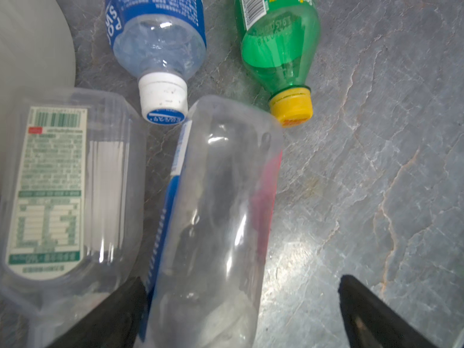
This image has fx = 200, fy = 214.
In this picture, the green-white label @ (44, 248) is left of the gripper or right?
left
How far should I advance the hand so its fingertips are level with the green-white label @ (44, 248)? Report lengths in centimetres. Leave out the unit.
0.8
